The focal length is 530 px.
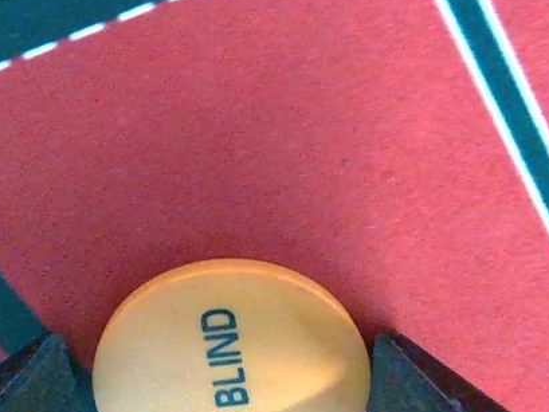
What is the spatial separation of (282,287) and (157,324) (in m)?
0.021

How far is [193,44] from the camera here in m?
0.073

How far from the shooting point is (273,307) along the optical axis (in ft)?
0.279

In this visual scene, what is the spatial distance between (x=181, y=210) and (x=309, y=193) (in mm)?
20

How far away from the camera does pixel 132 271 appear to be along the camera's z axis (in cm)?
8.7

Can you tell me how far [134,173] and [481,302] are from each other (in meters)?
0.063

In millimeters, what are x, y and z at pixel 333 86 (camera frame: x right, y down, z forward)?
(9, -18, 78)

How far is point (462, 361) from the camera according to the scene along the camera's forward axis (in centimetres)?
10.1

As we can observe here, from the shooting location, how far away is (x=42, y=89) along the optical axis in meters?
0.073

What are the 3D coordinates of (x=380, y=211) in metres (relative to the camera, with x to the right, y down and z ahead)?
(0.017, 0.001, 0.087)

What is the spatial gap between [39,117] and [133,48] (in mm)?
18

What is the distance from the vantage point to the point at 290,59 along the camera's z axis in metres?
0.076

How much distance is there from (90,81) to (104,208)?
2.0cm

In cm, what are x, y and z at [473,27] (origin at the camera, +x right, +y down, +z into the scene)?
(2.8, -2.5, 7.7)

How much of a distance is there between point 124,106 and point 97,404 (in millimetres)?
51

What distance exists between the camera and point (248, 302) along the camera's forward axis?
0.276ft

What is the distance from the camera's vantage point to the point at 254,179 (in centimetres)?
8.3

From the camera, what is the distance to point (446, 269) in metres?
0.093
